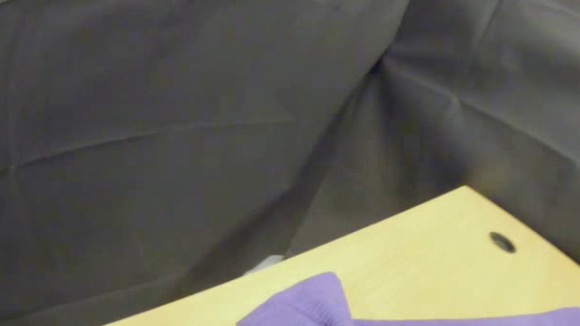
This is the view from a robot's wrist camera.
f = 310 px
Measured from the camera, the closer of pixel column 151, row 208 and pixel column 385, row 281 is pixel column 385, row 281.
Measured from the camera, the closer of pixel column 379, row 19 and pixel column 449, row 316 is pixel column 449, row 316.
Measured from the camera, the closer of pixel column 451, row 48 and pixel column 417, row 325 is pixel column 417, row 325.
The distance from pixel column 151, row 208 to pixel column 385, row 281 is 500 mm.
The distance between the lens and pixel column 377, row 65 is 853 mm.
